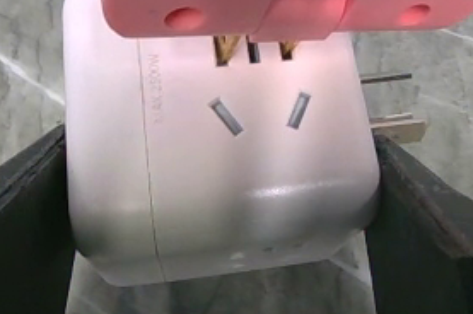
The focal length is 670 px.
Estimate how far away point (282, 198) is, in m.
0.120
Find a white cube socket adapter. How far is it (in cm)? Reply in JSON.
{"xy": [210, 169], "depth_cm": 12.0}
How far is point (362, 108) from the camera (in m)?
0.129
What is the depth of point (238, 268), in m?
0.138
